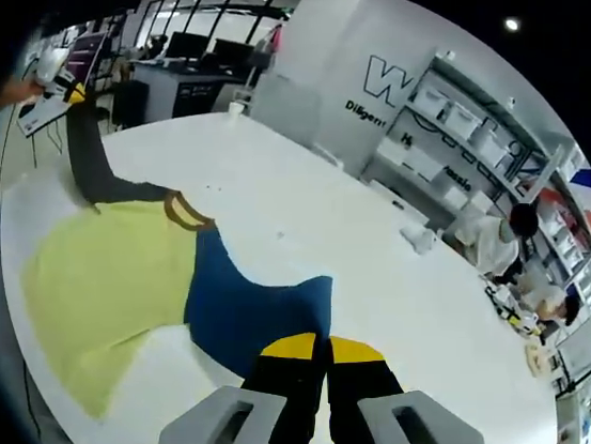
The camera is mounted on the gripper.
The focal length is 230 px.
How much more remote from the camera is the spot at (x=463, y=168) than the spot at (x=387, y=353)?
1.59 meters

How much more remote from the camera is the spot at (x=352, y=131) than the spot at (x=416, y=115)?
0.40 meters

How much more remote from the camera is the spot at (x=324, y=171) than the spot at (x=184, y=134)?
0.18 meters

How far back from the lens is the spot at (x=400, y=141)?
2.19 meters

